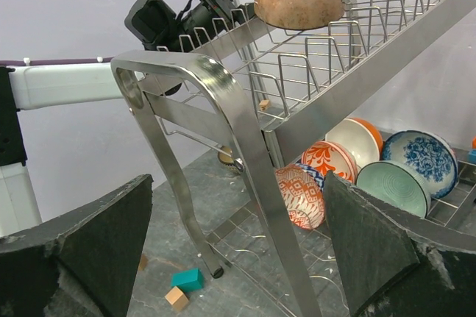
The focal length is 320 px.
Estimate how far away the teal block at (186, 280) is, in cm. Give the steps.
Physical size ≈ 5.6 cm
Opposite edges: (170, 285), (202, 277)
Size in pixels = √((202 - 170)² + (285 - 277)²) = 33 px
Distance = focal length × physical size / size in pixels = 320 × 5.6 / 33 = 54.3 cm
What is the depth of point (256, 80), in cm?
105.1
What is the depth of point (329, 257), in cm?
52.4
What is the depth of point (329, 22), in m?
0.413
